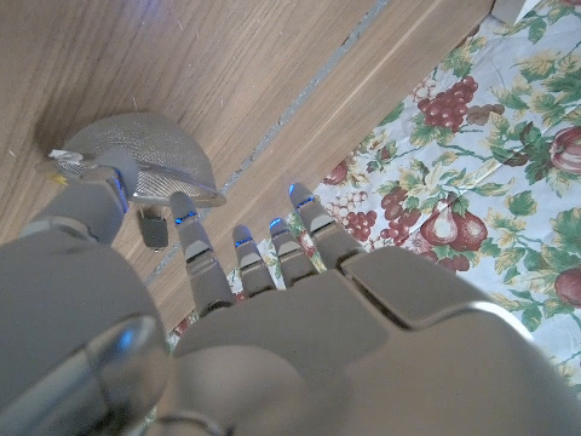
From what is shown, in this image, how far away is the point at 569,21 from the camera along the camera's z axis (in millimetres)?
477

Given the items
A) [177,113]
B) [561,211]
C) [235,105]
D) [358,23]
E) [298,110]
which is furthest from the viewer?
[561,211]

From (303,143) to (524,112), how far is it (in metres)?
0.348

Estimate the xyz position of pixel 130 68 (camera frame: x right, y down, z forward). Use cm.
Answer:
(-12.1, -10.4, 19.2)

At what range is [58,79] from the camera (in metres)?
0.165

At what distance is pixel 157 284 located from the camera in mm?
471

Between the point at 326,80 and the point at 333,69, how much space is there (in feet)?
0.044

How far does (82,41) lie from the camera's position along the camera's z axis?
16.1 cm

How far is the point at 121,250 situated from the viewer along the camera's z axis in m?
0.333

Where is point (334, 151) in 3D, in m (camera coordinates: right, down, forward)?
(0.080, -0.115, 0.534)

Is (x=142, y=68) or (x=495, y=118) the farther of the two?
(x=495, y=118)

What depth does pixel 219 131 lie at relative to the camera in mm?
299

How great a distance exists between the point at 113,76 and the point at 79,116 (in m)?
0.039

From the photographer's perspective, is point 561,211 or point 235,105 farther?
point 561,211

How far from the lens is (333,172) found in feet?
1.969

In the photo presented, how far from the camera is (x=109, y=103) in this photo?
0.651 feet

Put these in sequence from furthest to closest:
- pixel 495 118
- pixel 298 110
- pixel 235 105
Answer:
pixel 495 118
pixel 298 110
pixel 235 105

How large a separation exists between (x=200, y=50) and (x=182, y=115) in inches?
2.25

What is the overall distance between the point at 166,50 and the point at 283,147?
224 mm

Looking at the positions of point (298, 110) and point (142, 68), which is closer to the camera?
point (142, 68)

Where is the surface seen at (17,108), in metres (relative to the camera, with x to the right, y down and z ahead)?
(-0.183, -0.068, 0.160)

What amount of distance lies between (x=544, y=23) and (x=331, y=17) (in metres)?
0.413

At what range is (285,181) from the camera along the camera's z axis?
490mm
